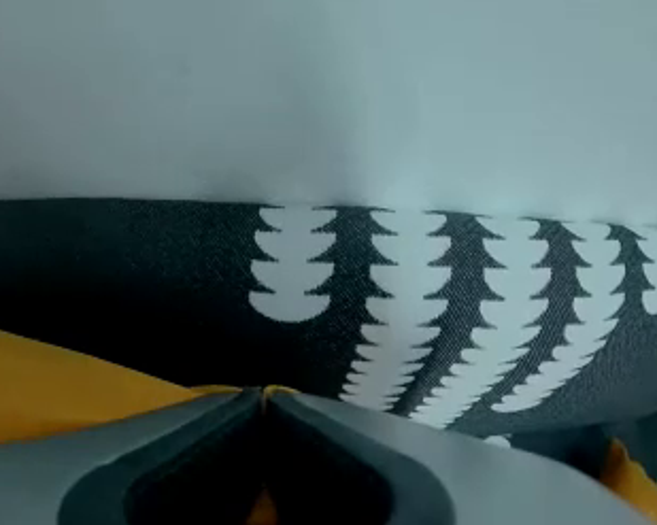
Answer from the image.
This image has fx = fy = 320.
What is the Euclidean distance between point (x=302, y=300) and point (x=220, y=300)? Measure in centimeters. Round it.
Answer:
About 5 centimeters, straight-line.
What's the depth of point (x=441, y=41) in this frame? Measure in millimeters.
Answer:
The depth is 108 millimeters.
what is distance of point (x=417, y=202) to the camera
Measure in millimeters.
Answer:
That's 188 millimeters.
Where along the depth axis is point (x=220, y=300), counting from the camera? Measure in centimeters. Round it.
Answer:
Looks like 18 centimeters.
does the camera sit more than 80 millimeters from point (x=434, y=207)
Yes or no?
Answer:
yes
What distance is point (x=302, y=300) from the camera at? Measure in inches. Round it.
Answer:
Maybe 7 inches.
